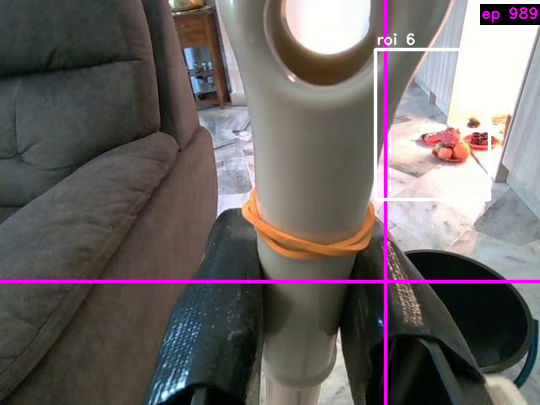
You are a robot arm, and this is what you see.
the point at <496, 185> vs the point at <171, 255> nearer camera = the point at <171, 255>
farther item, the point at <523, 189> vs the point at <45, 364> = the point at <523, 189>
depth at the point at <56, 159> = 85.8 cm
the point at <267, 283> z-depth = 7.0 cm
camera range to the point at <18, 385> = 41.3 cm
